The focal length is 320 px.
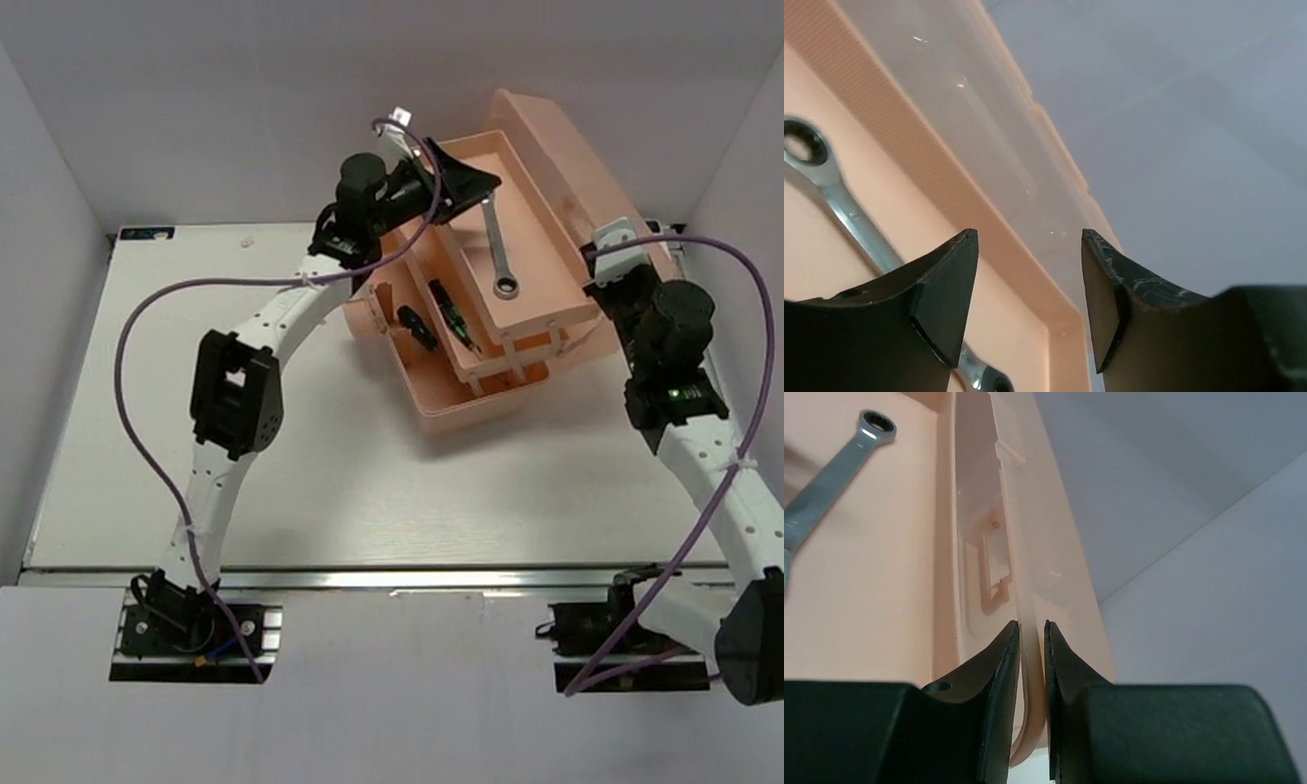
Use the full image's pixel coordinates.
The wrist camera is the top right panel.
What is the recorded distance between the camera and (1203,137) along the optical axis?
55.0 cm

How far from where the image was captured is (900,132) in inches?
9.36

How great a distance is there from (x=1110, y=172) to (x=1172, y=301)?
551 millimetres

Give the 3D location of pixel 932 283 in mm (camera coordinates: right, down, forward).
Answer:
(-30, 24, 90)

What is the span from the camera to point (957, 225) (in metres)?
0.283

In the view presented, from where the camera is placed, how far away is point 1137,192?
1.985ft

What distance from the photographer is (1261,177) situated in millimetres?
551

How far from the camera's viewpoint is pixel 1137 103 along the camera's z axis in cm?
55.2

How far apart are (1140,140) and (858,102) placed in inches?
18.30

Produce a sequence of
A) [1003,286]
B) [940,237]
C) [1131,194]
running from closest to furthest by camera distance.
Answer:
[940,237]
[1003,286]
[1131,194]

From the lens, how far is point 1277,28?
1.580ft

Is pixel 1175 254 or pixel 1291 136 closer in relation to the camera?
pixel 1291 136

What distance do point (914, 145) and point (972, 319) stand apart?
0.478 feet

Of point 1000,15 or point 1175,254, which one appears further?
point 1175,254

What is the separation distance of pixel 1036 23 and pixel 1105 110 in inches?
7.33

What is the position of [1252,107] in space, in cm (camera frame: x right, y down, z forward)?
(34.8, -15.0, 52.0)

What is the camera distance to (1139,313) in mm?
61
